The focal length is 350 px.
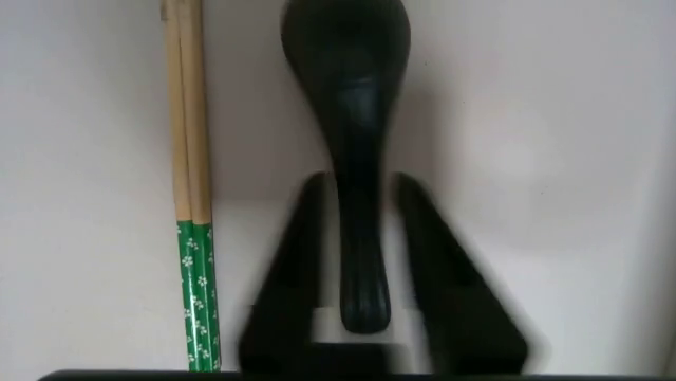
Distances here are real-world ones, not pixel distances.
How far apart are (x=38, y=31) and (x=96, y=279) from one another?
0.325ft

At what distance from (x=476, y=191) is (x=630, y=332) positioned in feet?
0.360

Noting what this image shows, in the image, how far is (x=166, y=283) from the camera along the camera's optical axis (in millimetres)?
151

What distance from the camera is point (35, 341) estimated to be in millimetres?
154

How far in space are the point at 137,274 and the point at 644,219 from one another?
23.1 cm

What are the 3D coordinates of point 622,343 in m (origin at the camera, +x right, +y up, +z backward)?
(0.142, -0.076, -0.171)

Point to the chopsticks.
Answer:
(189,159)

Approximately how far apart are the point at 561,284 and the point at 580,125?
7.5cm

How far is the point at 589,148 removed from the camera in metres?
0.149

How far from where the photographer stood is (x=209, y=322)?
0.472 ft

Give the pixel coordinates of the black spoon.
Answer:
[346, 64]

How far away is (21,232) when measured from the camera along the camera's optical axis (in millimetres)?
141

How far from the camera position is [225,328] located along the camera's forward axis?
6.09 inches

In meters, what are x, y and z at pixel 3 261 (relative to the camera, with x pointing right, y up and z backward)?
(-0.141, -0.030, -0.144)

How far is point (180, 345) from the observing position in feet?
0.519

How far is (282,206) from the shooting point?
14.6cm

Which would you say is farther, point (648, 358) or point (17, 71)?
point (648, 358)
